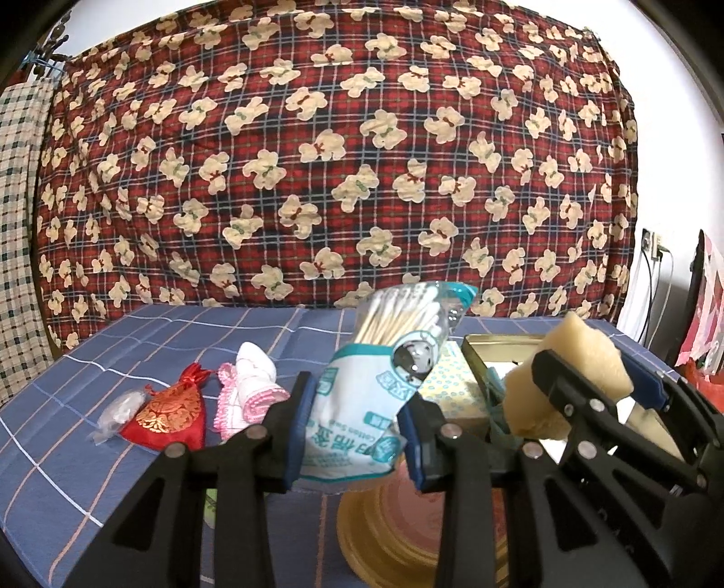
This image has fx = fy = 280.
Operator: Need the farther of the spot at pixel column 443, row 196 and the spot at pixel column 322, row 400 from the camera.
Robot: spot at pixel column 443, row 196
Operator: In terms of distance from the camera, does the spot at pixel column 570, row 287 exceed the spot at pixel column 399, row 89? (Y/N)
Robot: Y.
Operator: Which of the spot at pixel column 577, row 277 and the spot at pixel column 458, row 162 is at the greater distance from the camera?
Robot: spot at pixel column 577, row 277
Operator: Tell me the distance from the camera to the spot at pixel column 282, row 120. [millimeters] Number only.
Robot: 368
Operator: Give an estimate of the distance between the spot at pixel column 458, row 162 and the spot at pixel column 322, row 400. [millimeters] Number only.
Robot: 475
